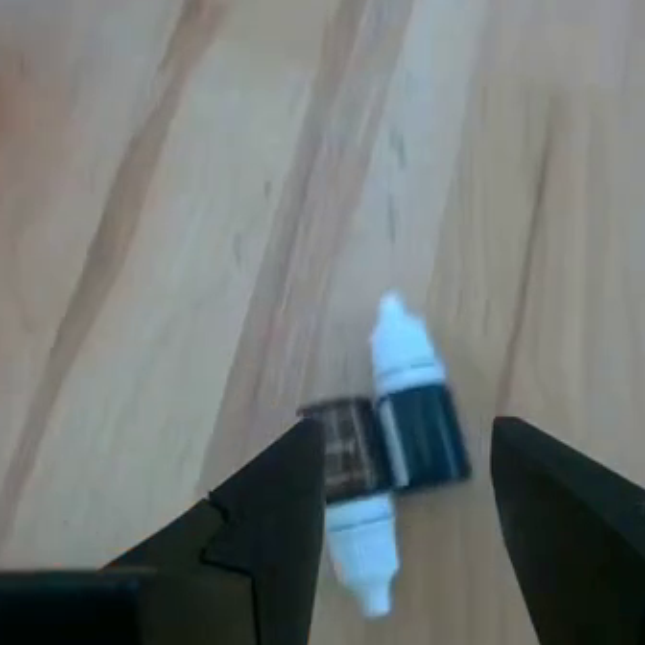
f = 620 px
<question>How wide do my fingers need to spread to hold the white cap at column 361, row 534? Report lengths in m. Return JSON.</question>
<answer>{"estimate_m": 0.014}</answer>
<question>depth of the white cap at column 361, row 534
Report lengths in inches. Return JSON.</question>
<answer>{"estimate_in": 5.3}</answer>
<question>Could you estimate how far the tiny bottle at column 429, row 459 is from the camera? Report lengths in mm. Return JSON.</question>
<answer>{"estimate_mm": 139}</answer>
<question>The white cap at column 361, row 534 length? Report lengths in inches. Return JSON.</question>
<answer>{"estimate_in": 1.0}</answer>
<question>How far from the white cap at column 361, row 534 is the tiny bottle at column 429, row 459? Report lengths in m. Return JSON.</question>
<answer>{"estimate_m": 0.022}</answer>
